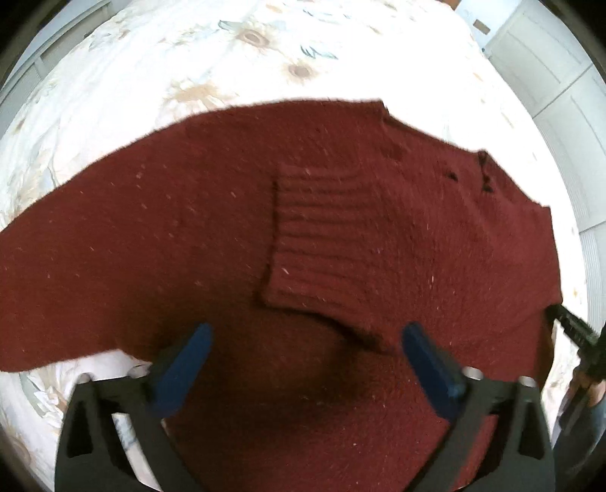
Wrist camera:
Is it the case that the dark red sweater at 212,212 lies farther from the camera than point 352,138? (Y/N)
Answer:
N
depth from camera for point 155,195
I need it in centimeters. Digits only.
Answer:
14.7
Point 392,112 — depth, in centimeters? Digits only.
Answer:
22.4
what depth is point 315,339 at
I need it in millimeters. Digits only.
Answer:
144
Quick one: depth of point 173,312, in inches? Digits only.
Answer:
5.1
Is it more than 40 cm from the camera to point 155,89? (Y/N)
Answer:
N
